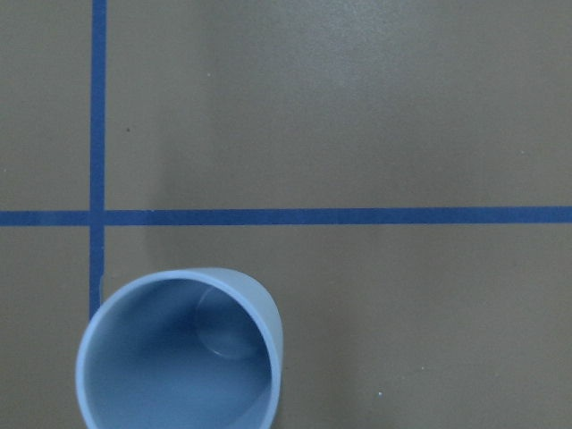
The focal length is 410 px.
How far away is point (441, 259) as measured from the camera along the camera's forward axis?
0.252m

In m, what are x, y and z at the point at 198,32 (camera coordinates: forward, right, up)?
(0.266, -0.056, 0.116)

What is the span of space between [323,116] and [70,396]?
24.5 centimetres

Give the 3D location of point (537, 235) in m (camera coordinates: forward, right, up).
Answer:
(0.248, 0.151, -0.014)

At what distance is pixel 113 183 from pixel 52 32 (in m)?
0.110

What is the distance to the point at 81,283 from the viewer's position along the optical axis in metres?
0.270

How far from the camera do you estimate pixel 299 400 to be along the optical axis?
0.845 feet

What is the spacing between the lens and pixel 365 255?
256 millimetres

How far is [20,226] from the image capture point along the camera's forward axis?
0.898ft

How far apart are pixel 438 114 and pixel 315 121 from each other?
0.076 meters

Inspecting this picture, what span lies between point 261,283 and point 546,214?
178mm

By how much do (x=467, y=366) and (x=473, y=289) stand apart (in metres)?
0.047

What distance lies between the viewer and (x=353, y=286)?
0.256 m

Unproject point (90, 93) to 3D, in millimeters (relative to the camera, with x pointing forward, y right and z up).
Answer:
(271, -129, 79)

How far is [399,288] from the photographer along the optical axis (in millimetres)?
254

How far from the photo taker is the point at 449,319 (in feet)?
0.824

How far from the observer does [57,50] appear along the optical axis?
27.3 cm
